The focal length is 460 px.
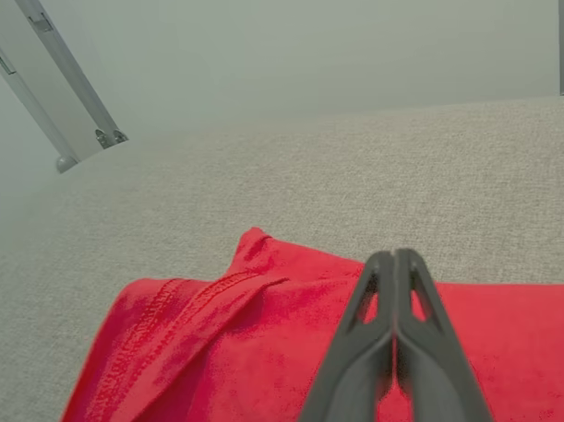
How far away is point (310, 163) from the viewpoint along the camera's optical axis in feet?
1.21

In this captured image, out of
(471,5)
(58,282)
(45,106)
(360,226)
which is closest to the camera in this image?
(360,226)

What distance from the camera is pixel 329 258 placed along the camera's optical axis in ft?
0.74

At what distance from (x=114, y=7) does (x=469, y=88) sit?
0.64 m

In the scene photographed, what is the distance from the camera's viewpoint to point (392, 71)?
0.67 meters

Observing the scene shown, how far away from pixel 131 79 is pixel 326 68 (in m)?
0.44

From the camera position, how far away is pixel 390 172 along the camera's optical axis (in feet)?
1.03

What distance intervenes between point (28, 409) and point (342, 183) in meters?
0.23

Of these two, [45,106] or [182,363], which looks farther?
[45,106]

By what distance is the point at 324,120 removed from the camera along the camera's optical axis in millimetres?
435

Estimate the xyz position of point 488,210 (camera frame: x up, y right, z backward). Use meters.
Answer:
(0.001, 0.117, -0.243)

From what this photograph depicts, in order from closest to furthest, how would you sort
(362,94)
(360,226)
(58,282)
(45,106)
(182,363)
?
(182,363), (360,226), (58,282), (362,94), (45,106)

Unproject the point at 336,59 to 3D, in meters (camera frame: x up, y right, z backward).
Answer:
(0.234, 0.084, -0.705)

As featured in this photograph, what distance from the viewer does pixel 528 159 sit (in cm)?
26.8

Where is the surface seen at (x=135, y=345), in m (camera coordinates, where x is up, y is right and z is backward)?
(-0.053, -0.056, -0.190)

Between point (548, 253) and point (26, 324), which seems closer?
point (548, 253)

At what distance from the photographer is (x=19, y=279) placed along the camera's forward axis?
1.285 ft

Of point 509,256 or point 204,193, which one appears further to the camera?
point 204,193

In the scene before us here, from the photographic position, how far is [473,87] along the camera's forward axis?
2.014ft

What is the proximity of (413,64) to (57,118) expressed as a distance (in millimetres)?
770

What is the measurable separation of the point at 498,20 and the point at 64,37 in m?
0.84

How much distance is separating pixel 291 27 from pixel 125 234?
0.46 meters

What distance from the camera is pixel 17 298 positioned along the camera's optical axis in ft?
1.21
